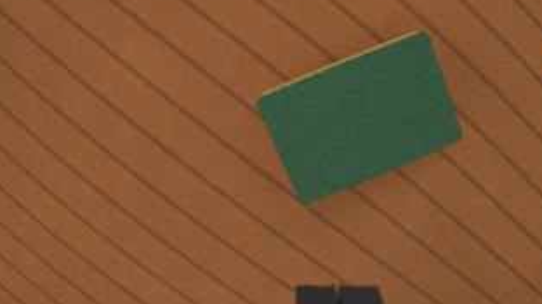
Q: Work out how far the sponge at (360, 117) is from the spot at pixel (330, 238). Round it. Tell me briefly.
A: Roughly 10 cm.
Q: Camera-to-spot at pixel (435, 98) range? Round it. Tell me briefly.
A: Roughly 25 cm.
Q: Depth of the spot at pixel (457, 65) from the viewer? Round it. Tell me briefly.
A: That's 28 cm.
Q: What's the camera depth reading for the sponge at (360, 117)? Round it. Tell me briefly.
A: Its depth is about 26 cm.
Q: What is the distance between the camera and the spot at pixel (332, 56)? Round it. Tell me briefly.
A: It's roughly 28 cm from the lens.
